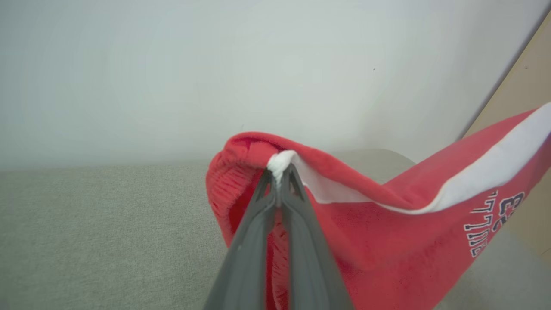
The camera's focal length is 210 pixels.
**Question:** i need the depth for the surface at 387,121
[A] 0.780 metres
[B] 1.449 metres
**Answer:** A

**Question:** distance camera the surface at 415,93
[A] 1.442 metres
[B] 0.394 metres
[C] 0.754 metres
**Answer:** C

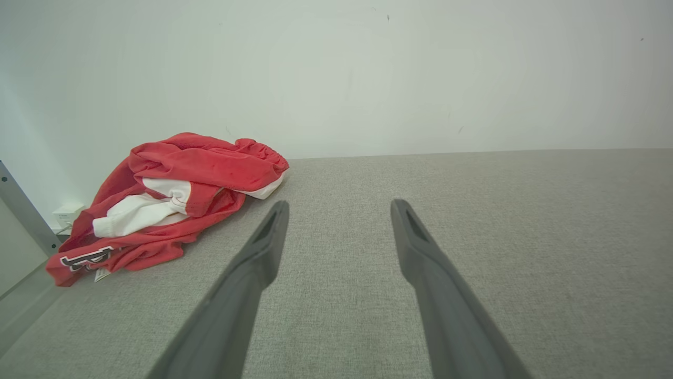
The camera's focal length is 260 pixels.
**Question:** i need the depth for the small white box near 65,213
[A] 3.579 metres
[B] 1.713 metres
[C] 0.820 metres
[D] 0.392 metres
**Answer:** C

**Question:** distance camera the surface at 615,119
[A] 0.270 metres
[B] 0.594 metres
**Answer:** B

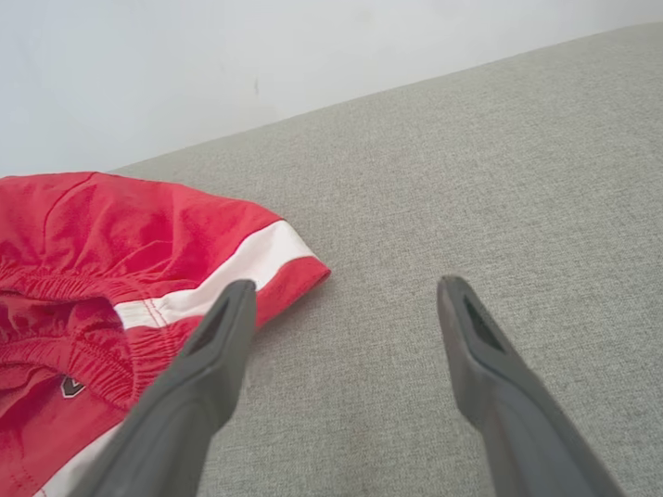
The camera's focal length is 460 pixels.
**Question:** i need the depth for the surface at 202,127
[A] 0.342 metres
[B] 0.085 metres
[C] 0.687 metres
[D] 0.171 metres
**Answer:** C

**Question:** distance camera the surface at 507,478
[A] 0.066 metres
[B] 0.038 metres
**Answer:** A

